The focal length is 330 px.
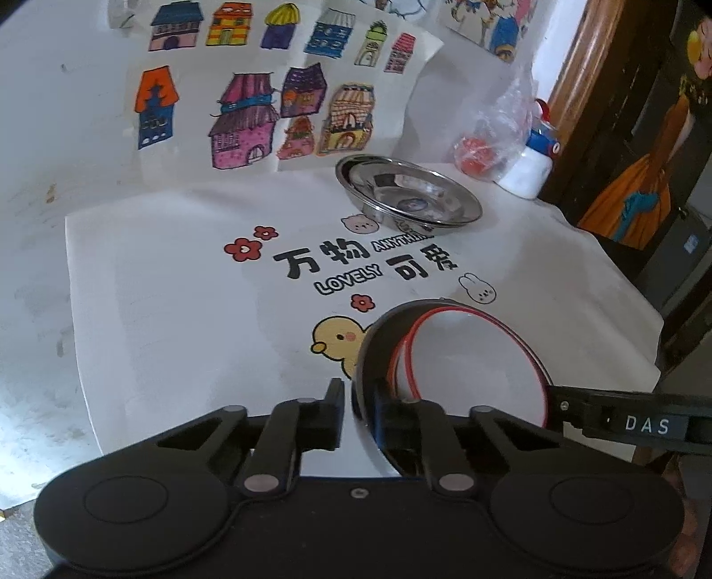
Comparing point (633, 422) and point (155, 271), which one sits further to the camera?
point (155, 271)

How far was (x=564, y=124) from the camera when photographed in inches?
20.29

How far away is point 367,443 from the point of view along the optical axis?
0.172m

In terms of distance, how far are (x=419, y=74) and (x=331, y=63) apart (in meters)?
0.157

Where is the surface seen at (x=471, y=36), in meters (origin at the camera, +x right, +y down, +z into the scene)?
(0.179, -0.430, 0.376)

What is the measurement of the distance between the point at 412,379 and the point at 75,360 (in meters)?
0.208

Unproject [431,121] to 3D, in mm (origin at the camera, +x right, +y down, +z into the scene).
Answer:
(121, -307, 482)

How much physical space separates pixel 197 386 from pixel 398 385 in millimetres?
117

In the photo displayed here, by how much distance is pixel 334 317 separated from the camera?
241mm

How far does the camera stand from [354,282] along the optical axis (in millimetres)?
274

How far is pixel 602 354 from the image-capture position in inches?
11.92

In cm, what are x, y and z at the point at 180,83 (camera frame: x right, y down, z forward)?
(-16.8, -21.0, 22.7)

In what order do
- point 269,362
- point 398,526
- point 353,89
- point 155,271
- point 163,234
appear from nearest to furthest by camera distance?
point 398,526
point 269,362
point 155,271
point 163,234
point 353,89

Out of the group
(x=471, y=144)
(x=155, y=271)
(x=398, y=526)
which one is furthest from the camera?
(x=471, y=144)

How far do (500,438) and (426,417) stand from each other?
23 millimetres

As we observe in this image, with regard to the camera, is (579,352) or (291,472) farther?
(579,352)

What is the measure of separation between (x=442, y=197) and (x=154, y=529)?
0.425m

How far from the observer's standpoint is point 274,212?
1.026 ft

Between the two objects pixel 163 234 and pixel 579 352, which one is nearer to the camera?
pixel 163 234

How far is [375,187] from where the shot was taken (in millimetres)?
374

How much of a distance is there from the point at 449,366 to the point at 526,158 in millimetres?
522

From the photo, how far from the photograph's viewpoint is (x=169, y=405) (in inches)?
6.33

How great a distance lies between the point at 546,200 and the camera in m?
0.677
